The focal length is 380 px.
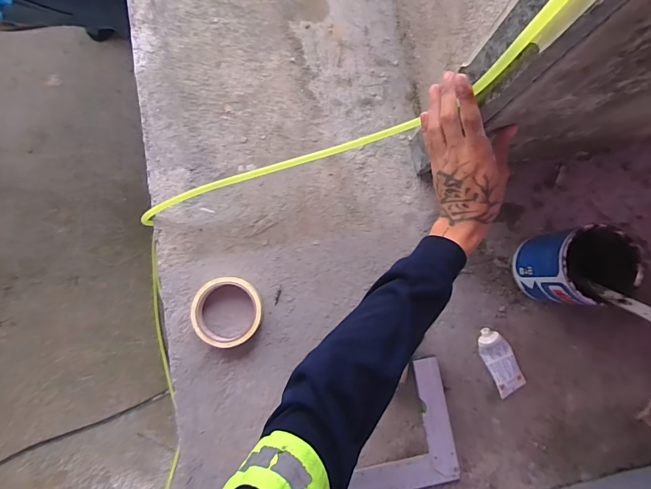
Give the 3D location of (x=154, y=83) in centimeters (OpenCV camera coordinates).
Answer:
(-26.2, -24.8, 58.0)

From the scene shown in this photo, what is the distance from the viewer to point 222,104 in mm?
581

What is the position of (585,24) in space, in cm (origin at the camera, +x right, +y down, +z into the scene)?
(16.2, -13.7, 23.0)

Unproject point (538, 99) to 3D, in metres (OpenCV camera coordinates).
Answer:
(0.192, -0.132, 0.337)

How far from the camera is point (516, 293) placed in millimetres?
574

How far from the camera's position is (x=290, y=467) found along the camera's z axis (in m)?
0.283

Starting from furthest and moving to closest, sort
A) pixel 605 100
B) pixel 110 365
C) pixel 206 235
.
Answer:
pixel 110 365
pixel 206 235
pixel 605 100

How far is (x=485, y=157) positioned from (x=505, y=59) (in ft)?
0.318

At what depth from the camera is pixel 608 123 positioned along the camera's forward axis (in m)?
0.460

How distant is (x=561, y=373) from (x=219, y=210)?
0.558 m

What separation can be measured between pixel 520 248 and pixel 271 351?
1.311ft

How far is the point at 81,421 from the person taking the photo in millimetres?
1200

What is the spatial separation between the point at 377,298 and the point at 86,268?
115.6 centimetres

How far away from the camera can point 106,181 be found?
4.237ft

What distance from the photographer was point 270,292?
55.7cm

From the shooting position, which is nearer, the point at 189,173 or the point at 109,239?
the point at 189,173

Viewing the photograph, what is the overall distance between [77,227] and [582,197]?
1.353 m

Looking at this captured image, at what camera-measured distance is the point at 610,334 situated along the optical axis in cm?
58.3

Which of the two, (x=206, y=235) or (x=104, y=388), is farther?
(x=104, y=388)

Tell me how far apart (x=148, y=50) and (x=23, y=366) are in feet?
3.518

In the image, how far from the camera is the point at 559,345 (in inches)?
22.53

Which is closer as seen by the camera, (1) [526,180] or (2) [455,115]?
(2) [455,115]

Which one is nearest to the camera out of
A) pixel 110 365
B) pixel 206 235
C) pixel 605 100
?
pixel 605 100
